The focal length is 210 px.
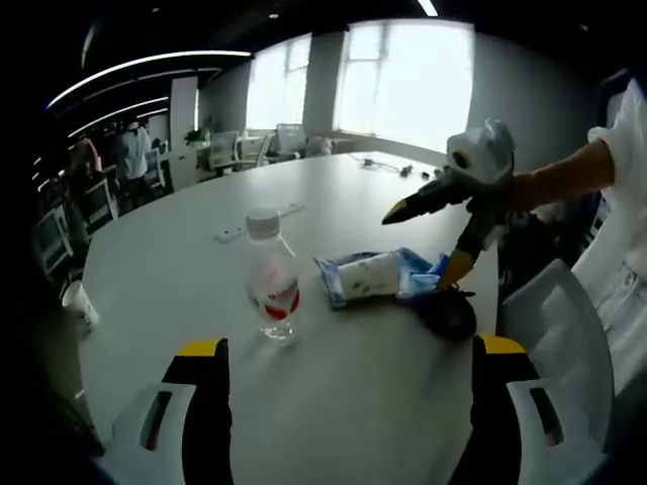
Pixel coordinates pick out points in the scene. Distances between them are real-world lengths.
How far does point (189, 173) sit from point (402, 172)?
9.449ft

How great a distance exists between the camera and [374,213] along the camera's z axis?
0.65m

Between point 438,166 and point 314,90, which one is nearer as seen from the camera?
point 438,166

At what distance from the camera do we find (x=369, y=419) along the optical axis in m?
0.18

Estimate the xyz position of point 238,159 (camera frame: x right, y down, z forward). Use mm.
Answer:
(-1672, -1418, 2842)

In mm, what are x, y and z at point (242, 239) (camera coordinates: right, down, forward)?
(-240, -23, 460)

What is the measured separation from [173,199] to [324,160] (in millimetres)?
966

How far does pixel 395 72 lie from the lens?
190.0 centimetres

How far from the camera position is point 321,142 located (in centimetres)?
222.8

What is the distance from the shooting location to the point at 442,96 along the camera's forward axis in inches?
69.33

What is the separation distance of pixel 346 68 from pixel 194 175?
2652mm

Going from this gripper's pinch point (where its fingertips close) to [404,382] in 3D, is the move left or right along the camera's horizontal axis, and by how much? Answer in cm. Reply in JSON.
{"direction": "right", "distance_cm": 7.9}

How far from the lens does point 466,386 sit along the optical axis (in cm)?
21.5

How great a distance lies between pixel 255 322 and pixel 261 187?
64.6cm

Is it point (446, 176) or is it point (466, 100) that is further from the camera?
point (466, 100)

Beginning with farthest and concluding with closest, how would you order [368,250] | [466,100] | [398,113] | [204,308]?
[398,113]
[466,100]
[368,250]
[204,308]

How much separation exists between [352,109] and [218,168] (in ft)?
6.92

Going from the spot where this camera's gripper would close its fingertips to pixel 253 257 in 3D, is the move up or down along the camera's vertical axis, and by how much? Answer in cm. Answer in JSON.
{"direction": "up", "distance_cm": 4.4}

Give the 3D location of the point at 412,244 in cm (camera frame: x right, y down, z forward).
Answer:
(17.0, -1.4, 51.9)

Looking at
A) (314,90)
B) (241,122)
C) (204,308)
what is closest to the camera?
(204,308)

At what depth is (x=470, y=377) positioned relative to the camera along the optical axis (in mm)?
225

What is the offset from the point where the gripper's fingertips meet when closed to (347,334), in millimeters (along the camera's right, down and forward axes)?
(6, 70, 163)

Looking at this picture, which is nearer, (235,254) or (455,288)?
(455,288)

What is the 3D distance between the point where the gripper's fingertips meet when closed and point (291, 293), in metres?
0.11

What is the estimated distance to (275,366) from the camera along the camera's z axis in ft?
0.76

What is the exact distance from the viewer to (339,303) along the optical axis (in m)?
0.32

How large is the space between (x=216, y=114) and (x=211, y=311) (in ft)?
18.98
